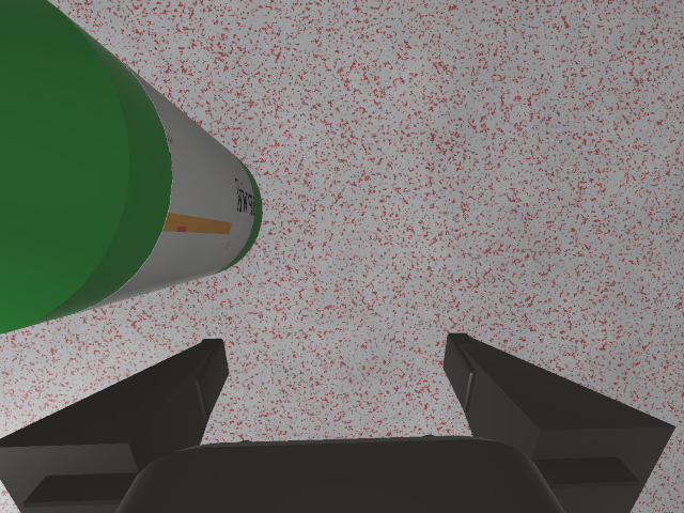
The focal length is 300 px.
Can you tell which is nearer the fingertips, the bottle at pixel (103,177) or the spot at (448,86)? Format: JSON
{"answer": "bottle at pixel (103,177)"}
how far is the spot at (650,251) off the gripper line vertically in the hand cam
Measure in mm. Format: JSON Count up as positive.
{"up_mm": 20}
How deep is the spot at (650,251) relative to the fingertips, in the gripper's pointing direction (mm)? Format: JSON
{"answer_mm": 53}
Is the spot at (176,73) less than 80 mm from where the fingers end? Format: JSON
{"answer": false}
